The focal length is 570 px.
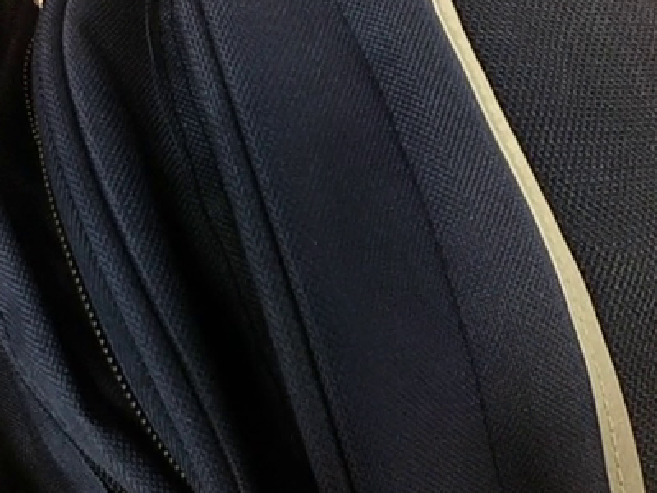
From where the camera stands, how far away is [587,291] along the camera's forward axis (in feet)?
0.340

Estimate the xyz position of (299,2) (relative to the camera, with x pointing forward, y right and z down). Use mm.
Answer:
(104, -5, -48)

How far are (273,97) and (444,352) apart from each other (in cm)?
5.3

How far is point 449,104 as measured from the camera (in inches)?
4.07

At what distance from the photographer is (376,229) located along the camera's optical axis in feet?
0.319

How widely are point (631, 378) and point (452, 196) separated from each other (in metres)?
0.053

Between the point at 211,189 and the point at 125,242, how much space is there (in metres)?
0.017

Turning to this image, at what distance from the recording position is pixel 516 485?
0.092m

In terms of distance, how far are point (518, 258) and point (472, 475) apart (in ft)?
0.129

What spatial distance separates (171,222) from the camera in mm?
93

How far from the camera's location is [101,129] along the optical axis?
92 millimetres

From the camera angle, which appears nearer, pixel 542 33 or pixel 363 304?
pixel 363 304

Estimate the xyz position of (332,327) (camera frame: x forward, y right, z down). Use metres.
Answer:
(0.092, 0.001, 0.013)

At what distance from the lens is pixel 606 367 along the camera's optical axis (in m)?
0.101

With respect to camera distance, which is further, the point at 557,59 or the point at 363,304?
the point at 557,59

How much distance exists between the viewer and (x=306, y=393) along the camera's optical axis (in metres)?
0.089

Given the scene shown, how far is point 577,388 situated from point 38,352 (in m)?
0.098

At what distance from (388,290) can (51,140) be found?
0.066 m

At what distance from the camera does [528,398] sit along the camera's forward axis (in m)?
0.095

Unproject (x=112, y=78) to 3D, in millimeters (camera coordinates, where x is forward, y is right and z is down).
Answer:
(97, -39, -32)
